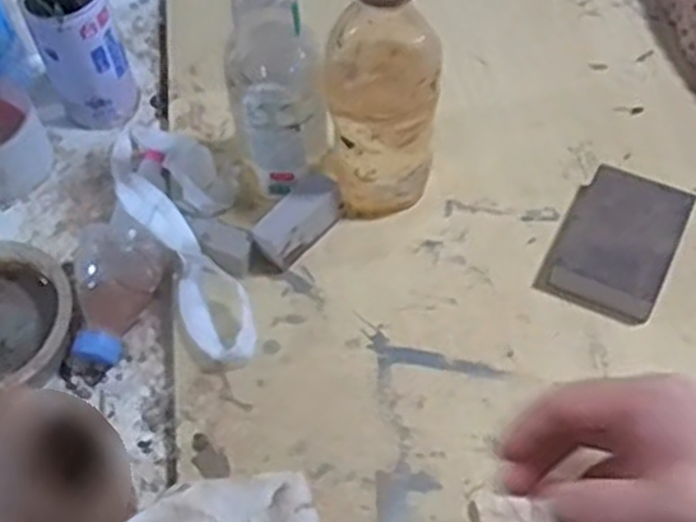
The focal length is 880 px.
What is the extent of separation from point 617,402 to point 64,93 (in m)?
0.515

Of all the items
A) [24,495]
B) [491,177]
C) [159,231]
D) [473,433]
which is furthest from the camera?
[491,177]

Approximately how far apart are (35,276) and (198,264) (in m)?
0.129

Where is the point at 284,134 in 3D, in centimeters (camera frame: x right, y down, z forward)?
(-4.2, -8.5, 59.0)

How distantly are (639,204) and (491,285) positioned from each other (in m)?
0.117

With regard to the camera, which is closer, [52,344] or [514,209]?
[52,344]

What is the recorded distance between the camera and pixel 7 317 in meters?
0.623

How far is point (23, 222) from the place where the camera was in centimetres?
69.1

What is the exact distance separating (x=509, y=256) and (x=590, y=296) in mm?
62

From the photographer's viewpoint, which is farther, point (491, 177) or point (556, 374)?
point (491, 177)

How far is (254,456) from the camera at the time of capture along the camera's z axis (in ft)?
1.813

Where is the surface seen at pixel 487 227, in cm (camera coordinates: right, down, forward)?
(10.0, -2.4, 64.3)

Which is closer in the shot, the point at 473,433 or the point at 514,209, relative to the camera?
the point at 473,433

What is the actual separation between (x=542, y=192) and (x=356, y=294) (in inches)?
6.44

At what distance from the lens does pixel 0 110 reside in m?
0.731

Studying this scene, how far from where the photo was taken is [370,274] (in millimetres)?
626

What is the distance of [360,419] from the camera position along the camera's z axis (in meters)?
0.561

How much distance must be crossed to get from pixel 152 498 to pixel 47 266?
18.4 centimetres

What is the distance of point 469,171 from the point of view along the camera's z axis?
67.4 cm

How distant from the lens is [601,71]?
2.406ft

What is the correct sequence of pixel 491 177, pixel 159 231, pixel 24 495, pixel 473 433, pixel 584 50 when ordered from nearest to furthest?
pixel 24 495 → pixel 473 433 → pixel 159 231 → pixel 491 177 → pixel 584 50

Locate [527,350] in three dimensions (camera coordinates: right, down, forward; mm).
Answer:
(117, 59, 585)

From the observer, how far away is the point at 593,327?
1.938 feet
